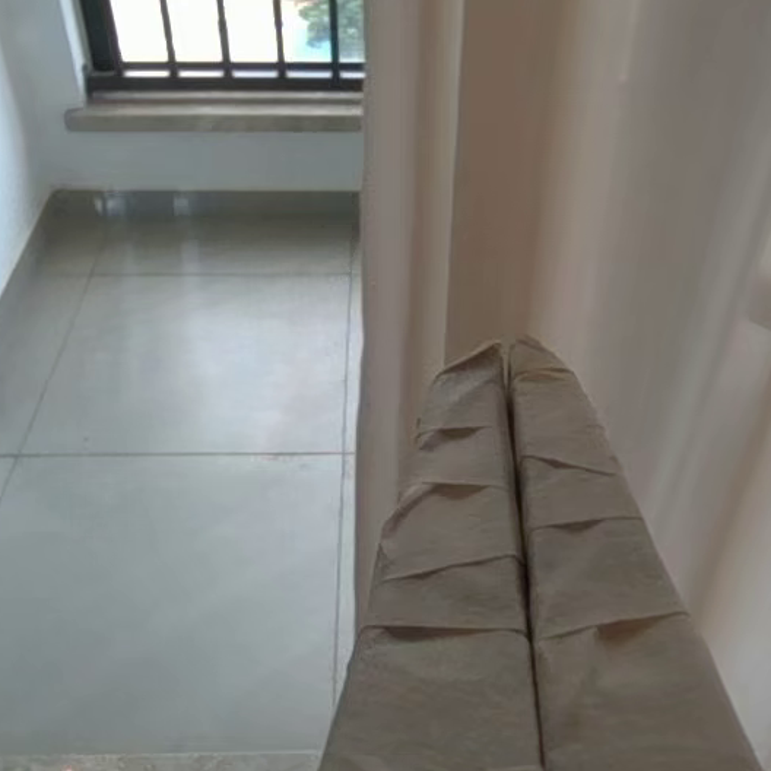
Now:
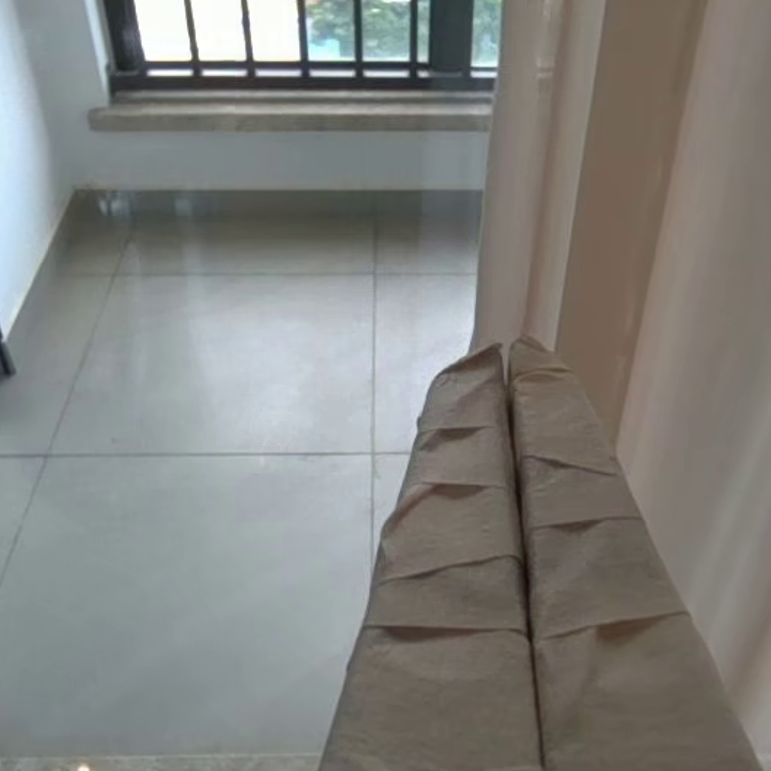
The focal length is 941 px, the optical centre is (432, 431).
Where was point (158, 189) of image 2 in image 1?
[138, 189]
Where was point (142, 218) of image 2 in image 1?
[127, 219]
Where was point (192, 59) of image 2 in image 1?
[168, 60]
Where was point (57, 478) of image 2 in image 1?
[28, 477]
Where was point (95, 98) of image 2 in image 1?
[72, 98]
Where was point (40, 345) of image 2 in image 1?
[14, 345]
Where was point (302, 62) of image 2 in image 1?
[279, 63]
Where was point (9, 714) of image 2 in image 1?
out of view
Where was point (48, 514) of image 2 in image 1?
[18, 514]
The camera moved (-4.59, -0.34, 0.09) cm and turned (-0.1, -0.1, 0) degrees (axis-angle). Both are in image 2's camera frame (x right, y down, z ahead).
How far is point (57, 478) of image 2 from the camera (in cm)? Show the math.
Same point in image 1: (28, 477)
Lens distortion: small
Without the rotation = (28, 477) rotated by (0.1, 0.1, 0) degrees = (30, 475)
Disparity in x = 30 - 57 = -27 px
Pixels from centre = 30 - 432 = -402 px
Depth = (focal length * move right - pixels from centre * move ahead) / disparity = (941 * (-4.59) - (-402) * 0.09) / (-27) = (-4319.19 - (-36.18)) / (-27) = -4283.01 / (-27) = 158.6 cm
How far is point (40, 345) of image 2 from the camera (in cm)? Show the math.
Same point in image 1: (14, 345)
Lens distortion: small
Without the rotation = (14, 345) rotated by (0.1, 0.1, 0) degrees = (16, 343)
Disparity in x = 16 - 40 = -24 px
Pixels from centre = 16 - 432 = -416 px
Depth = (focal length * move right - pixels from centre * move ahead) / disparity = (941 * (-4.59) - (-416) * 0.09) / (-24) = (-4319.19 - (-37.44)) / (-24) = -4281.75 / (-24) = 178.4 cm
